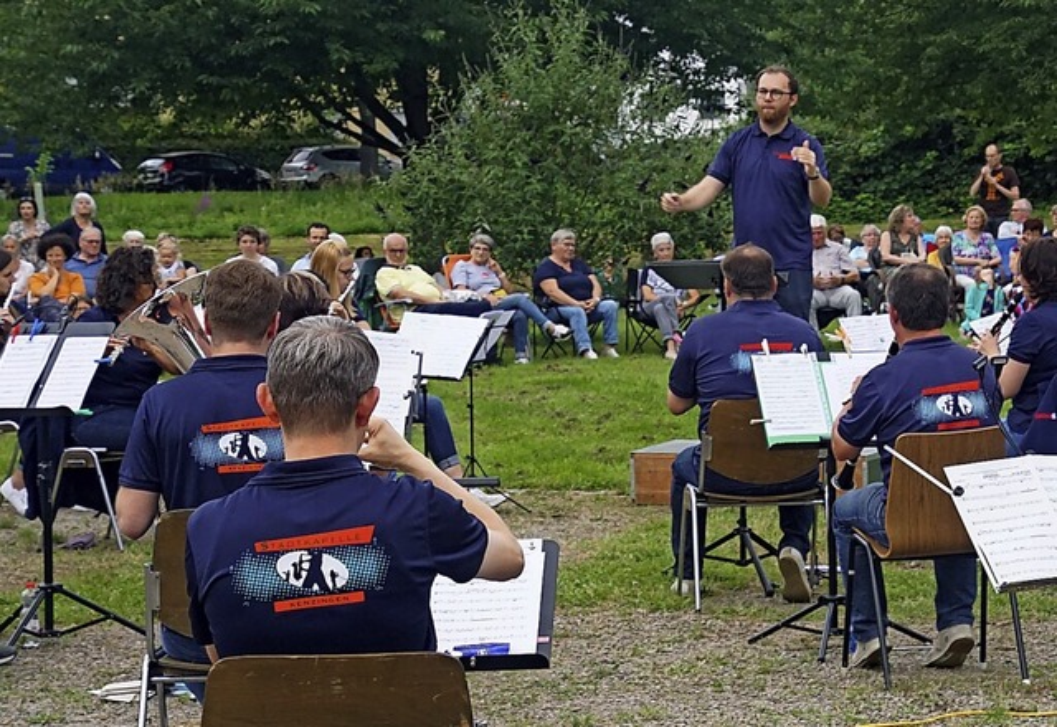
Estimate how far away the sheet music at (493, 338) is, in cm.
1056.2
